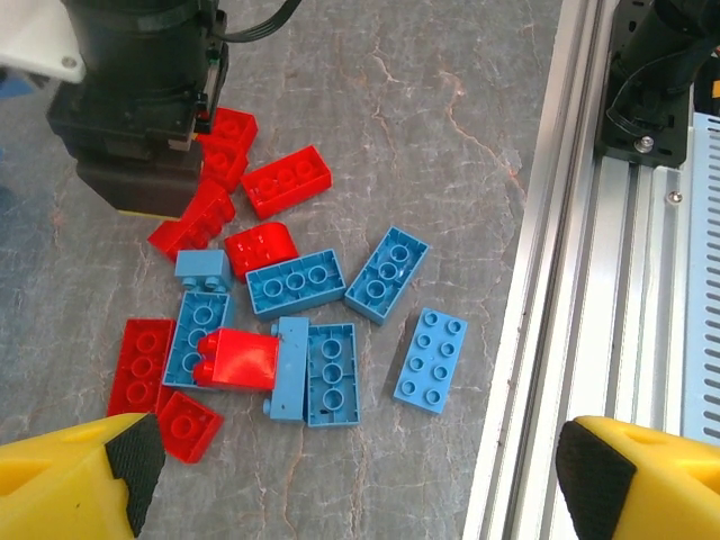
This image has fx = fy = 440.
(1) Which way is the blue two-by-four brick near (433, 360) from the fingertips, left or right, and how far?
Solution: right: 4.7 centimeters
(2) remaining gripper advance to the blue two-by-four brick near (433, 360)?
Solution: 16.4 centimeters
